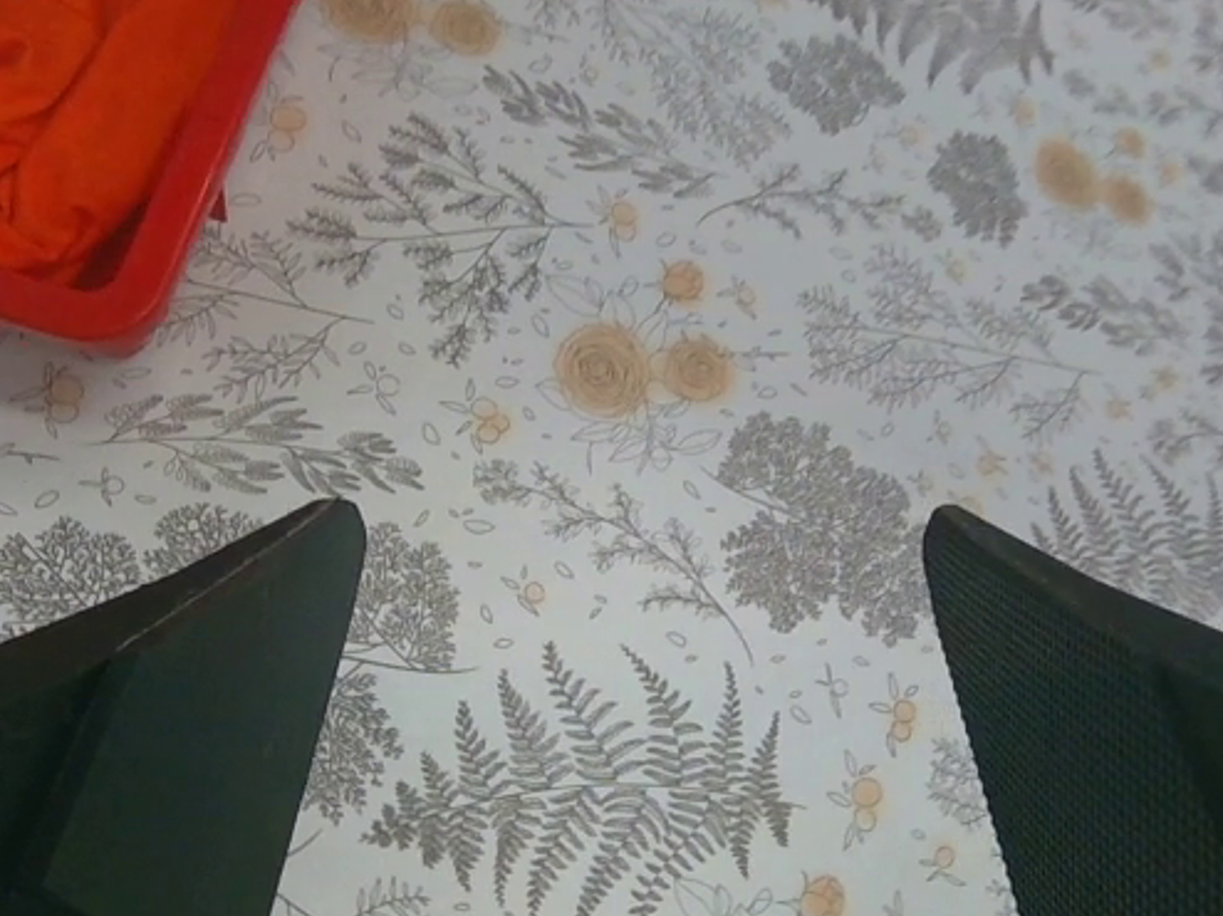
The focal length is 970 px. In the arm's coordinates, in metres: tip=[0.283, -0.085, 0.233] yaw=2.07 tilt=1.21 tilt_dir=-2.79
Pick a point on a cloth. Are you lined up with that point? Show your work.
Cloth: pixel (33, 85)
Where the gripper would land, going straight down: (418, 634)
Offset right in the image ≈ -0.139 m
Offset up in the image ≈ 0.161 m
Image right, in the arm's axes = (cos(yaw), sin(yaw)) = (cos(2.07), sin(2.07)) = (-0.479, 0.878)
Image up, in the arm's axes = (-sin(yaw), cos(yaw)) = (-0.878, -0.479)
Move = offset right × image right + offset up × image up = -0.139 × (-0.479, 0.878) + 0.161 × (-0.878, -0.479) = (-0.075, -0.199) m
Goal = tip + move = (0.283, -0.085) + (-0.075, -0.199) = (0.208, -0.284) m
Length of the move = √((-0.075)² + (-0.199)²) = 0.213 m
Lined up (within 0.02 m)? 0.213 ≥ 0.02, so no
